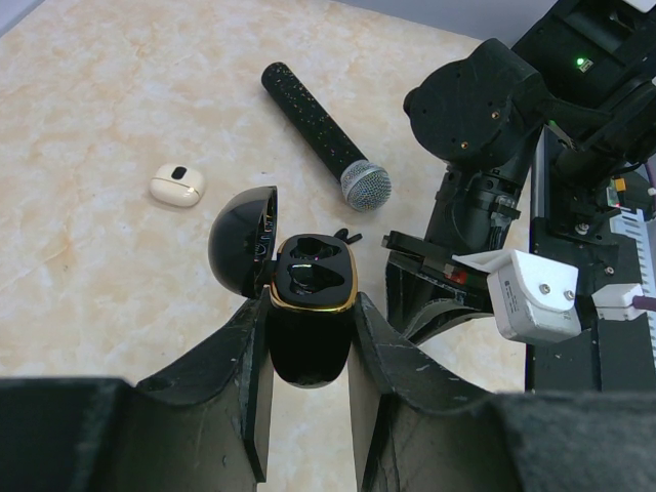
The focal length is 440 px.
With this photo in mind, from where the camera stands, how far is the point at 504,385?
0.405 m

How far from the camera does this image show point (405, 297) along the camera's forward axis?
1.196 feet

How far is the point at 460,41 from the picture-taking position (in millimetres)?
686

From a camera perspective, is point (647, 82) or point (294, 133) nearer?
point (647, 82)

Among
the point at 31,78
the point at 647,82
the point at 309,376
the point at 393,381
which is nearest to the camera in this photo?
the point at 393,381

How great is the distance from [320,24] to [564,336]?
0.581 m

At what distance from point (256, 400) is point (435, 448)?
0.051 metres

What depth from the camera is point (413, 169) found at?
53.0cm

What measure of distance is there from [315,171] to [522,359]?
0.288 m

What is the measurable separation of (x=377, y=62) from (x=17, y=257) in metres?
0.508

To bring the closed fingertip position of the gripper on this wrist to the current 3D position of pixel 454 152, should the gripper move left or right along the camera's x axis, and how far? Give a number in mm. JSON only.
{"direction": "right", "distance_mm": 80}

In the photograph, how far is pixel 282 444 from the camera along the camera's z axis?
35.3 cm

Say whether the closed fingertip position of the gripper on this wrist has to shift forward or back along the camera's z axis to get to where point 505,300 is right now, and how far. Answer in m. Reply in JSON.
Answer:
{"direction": "forward", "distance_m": 0.107}

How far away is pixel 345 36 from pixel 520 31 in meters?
0.302

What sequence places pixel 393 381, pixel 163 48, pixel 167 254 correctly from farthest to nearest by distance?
pixel 163 48, pixel 167 254, pixel 393 381

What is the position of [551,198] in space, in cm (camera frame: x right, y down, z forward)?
(25.9, -5.5, 52.2)

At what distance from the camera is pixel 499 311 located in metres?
0.260

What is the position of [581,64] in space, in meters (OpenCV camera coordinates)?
(0.158, -0.113, 0.280)

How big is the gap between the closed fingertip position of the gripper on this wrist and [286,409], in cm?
25.0

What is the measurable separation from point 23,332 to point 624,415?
17.55 inches

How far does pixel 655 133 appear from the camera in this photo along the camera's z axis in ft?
1.374

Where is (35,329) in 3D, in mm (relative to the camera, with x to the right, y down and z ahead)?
(-255, 73, 372)

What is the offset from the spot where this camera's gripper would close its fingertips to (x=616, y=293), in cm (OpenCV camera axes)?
(16.3, 0.7, 9.7)

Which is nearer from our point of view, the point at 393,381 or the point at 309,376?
the point at 393,381

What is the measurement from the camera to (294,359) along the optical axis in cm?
11.9

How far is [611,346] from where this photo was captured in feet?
1.426

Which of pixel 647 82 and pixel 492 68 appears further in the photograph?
pixel 647 82
